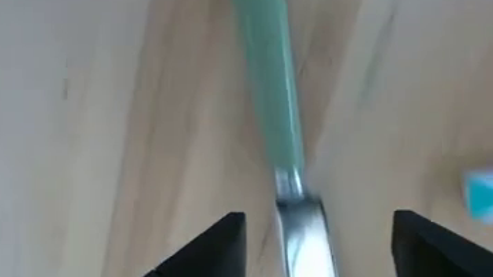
Looking down the gripper's axis, the fingertips are behind the green-handled knife @ (x=265, y=65) by 2.4 inches.
For the arm to point straight at the green-handled knife @ (x=265, y=65), its up/down shift in the gripper's own frame is 1.2 inches up.
To be in line with the green-handled knife @ (x=265, y=65), the fingertips should slide 0.7 inches left.
